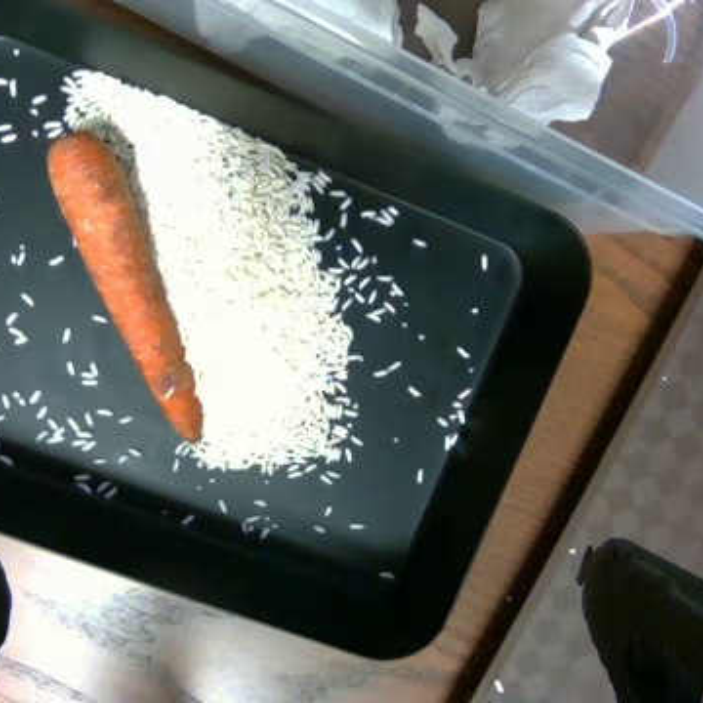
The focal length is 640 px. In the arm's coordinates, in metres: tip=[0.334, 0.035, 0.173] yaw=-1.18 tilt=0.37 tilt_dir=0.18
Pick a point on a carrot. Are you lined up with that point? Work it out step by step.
Carrot: at (86, 174)
Going straight down, the gripper lands at: (253, 393)
Error right in the image ≈ -0.063 m
Error up in the image ≈ 0.086 m
Image right, in the arm's axes = (cos(yaw), sin(yaw)) = (cos(-1.18), sin(-1.18)) = (0.381, -0.925)
Image up, in the arm's axes = (-sin(yaw), cos(yaw)) = (0.925, 0.381)
Move = error right * image right + error up * image up = -0.063 * (0.381, -0.925) + 0.086 * (0.925, 0.381) = (0.056, 0.091) m
Goal = tip + move = (0.334, 0.035) + (0.056, 0.091) = (0.390, 0.126) m
Length of the move = sqrt(0.056^2 + 0.091^2) = 0.107 m
Lined up (within 0.02 m)? 0.107 >= 0.02, so no
